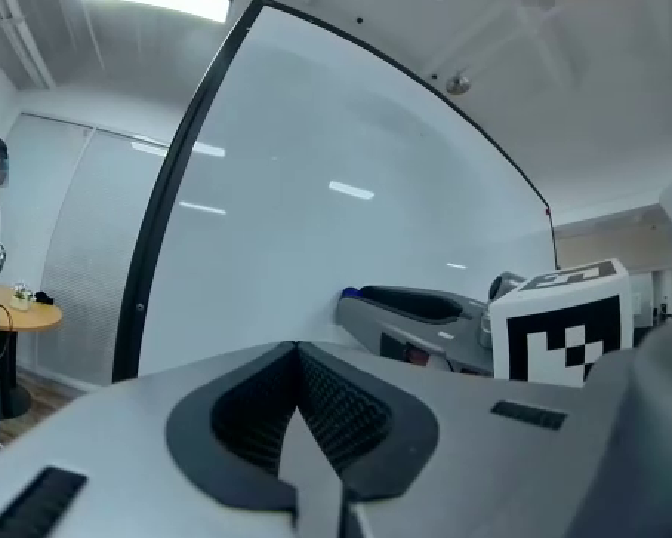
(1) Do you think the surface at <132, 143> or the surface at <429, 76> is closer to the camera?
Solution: the surface at <132, 143>
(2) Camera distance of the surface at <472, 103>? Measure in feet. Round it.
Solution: 6ft
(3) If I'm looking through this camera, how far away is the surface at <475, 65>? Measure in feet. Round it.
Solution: 5ft
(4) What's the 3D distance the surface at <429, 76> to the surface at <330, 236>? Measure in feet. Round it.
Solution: 9ft
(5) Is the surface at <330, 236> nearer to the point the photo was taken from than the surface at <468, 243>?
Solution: yes
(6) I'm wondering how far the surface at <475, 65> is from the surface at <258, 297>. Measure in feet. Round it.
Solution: 9ft
